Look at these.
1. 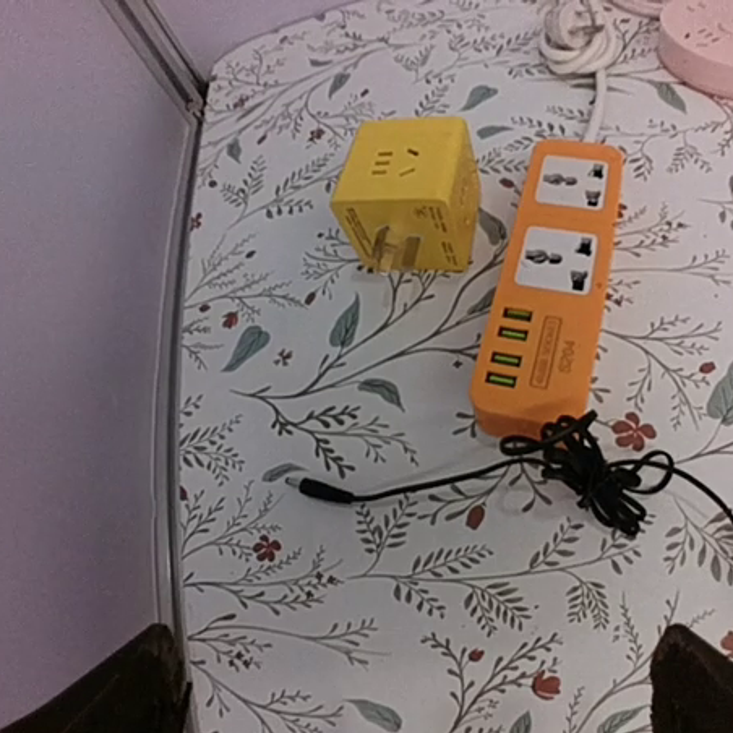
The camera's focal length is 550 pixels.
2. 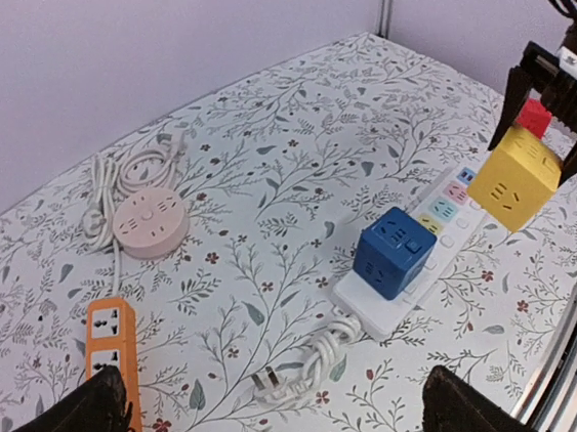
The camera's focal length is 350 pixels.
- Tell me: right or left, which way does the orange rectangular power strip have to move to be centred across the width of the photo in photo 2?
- right
